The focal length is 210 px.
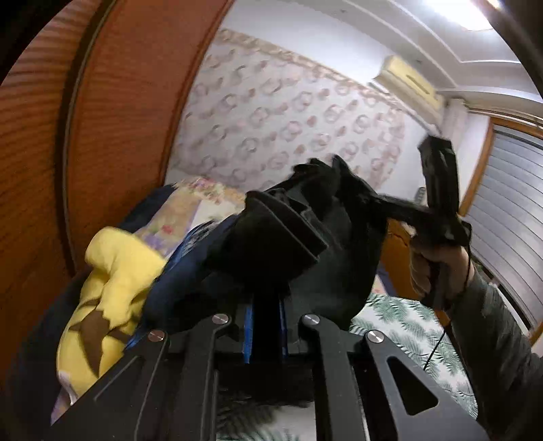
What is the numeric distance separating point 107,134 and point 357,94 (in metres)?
1.989

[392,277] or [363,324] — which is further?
[392,277]

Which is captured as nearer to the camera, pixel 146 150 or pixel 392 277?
pixel 146 150

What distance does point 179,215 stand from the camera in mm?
782

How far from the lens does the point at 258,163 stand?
186.5 centimetres

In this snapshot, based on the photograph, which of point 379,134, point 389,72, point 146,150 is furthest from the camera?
point 379,134

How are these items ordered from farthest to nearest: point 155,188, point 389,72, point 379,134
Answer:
1. point 379,134
2. point 389,72
3. point 155,188

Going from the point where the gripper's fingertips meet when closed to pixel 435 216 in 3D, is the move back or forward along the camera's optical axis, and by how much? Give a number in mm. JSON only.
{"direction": "forward", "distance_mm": 59}

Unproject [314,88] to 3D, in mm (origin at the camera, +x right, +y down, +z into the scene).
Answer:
(438, -1263, 1546)

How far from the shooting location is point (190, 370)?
0.174ft

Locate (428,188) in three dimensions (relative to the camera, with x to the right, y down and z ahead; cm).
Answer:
(23.1, -5.7, 22.9)

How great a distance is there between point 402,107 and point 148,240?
2.385 meters

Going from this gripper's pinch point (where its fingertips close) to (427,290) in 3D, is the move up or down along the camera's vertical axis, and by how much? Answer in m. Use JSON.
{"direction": "down", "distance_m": 0.053}

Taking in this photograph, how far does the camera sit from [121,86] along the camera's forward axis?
1.278ft

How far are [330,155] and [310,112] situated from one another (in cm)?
44.8

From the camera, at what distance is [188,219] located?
80.0 cm

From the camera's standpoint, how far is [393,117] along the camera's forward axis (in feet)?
5.274

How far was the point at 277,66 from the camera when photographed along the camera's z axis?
4.769 ft

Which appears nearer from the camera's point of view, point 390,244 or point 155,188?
point 155,188

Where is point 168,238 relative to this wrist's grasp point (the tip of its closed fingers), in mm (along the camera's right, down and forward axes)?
(-310, -1, 486)

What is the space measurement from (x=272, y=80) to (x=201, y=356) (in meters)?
1.990

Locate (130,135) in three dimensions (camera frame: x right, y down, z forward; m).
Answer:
(-0.481, -0.329, 0.573)

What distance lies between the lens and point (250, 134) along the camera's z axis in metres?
1.747

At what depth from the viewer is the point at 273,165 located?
187.7 centimetres

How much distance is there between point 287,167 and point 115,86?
1.646 m

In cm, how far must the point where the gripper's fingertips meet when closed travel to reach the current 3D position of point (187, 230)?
66.5

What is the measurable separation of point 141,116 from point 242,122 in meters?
1.261
